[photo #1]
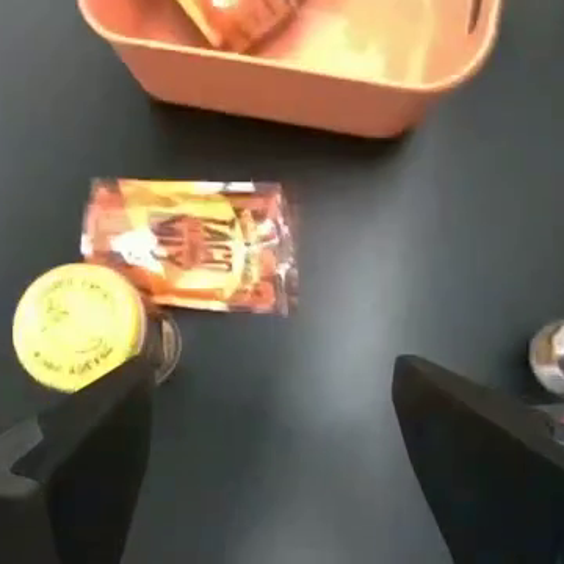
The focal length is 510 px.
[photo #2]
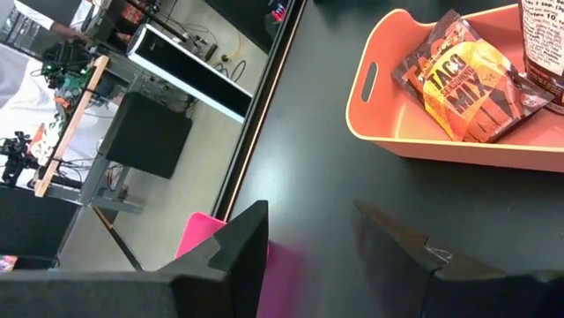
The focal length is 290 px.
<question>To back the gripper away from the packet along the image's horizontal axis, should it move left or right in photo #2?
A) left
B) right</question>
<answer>A</answer>
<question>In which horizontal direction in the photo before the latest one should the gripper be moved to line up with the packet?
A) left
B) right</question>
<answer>A</answer>
